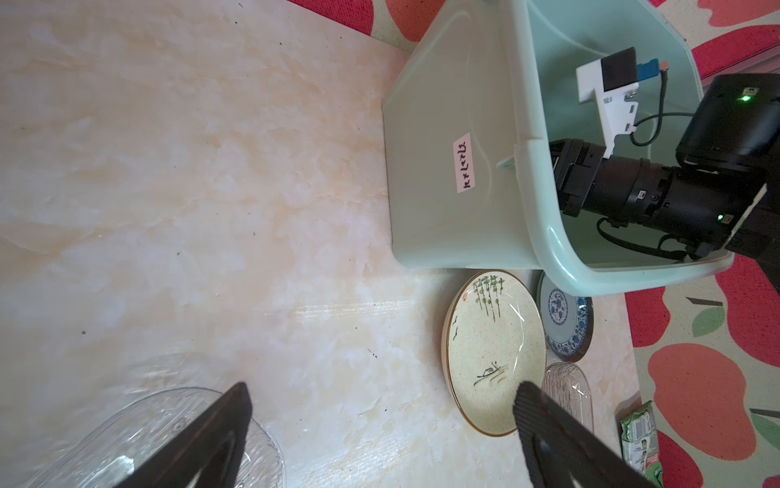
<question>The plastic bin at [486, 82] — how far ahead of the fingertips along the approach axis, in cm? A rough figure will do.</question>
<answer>About 14 centimeters</answer>
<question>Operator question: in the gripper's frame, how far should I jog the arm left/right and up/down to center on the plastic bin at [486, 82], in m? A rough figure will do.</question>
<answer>0.07 meters right / 0.09 meters up</answer>
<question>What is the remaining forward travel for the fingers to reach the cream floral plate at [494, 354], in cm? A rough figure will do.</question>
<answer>About 20 centimeters</answer>
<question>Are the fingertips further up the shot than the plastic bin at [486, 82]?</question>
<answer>No</answer>
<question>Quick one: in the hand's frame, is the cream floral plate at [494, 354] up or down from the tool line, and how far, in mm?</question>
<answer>204 millimeters down</answer>
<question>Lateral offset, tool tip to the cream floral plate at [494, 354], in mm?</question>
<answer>150 millimeters right</answer>
